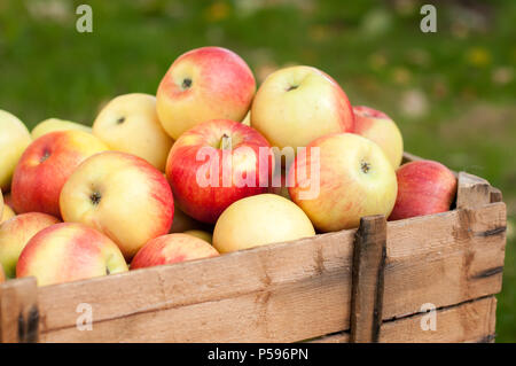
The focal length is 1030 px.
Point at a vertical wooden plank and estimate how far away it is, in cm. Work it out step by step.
Position in the image: (368, 279)
Edges: (364, 342), (373, 216)
Size in the image = sqrt((373 - 364)^2 + (342 - 216)^2) = 126 px
Actual size: about 9.0 cm
Depth = focal length * actual size / size in the image = 1030 * 9.0 / 126 = 73.6 cm
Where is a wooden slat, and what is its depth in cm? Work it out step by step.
Position in the image: (216, 297)
Edges: (46, 318), (349, 281)
Size in the image = sqrt((349 - 46)^2 + (318 - 281)^2) = 305 px
Actual size: about 20.5 cm
Depth = focal length * actual size / size in the image = 1030 * 20.5 / 305 = 69.2 cm
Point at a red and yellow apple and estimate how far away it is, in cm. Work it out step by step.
Position in the image: (119, 200)
Edges: (68, 179), (171, 219)
Size in the image = sqrt((171 - 68)^2 + (219 - 179)^2) = 110 px
Actual size: about 8.1 cm
Depth = focal length * actual size / size in the image = 1030 * 8.1 / 110 = 75.8 cm
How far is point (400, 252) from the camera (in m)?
0.743
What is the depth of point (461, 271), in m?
0.777
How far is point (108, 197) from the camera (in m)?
0.748
